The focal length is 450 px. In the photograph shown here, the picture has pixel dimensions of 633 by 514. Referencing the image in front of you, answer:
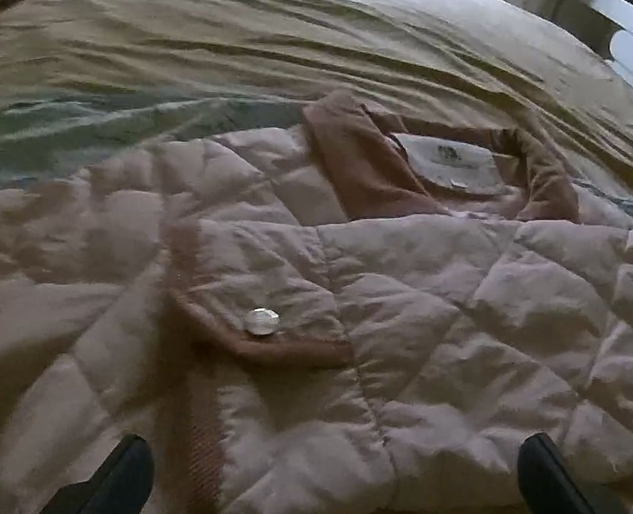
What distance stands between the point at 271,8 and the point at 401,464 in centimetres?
70.9

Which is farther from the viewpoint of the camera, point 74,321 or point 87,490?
point 74,321

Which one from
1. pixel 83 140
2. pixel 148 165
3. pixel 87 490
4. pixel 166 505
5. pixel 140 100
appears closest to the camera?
pixel 87 490

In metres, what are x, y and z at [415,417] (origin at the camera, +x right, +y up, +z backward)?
(0.039, -0.063, -0.165)

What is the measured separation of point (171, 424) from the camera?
167 mm

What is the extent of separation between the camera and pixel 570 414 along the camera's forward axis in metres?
0.170

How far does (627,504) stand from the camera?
0.554 ft

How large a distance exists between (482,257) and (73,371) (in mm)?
211

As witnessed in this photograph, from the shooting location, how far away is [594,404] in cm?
17.1

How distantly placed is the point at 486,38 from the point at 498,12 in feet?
1.414

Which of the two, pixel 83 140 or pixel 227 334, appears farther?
pixel 83 140

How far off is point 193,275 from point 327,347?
0.065 meters

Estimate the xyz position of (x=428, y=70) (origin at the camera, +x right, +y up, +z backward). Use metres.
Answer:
(0.144, 0.251, -0.548)

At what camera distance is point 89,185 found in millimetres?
254

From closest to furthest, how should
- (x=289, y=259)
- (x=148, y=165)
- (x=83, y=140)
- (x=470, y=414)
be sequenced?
1. (x=470, y=414)
2. (x=289, y=259)
3. (x=148, y=165)
4. (x=83, y=140)

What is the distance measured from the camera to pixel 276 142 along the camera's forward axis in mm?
312

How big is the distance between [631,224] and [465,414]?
327mm

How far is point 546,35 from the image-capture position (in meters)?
1.040

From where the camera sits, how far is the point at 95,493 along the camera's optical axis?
2.98 inches

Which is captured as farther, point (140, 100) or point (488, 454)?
point (140, 100)

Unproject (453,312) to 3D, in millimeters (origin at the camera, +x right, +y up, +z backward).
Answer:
(64, -25, -201)

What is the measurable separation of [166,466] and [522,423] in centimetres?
14.9

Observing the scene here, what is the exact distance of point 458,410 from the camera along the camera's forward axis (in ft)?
0.558
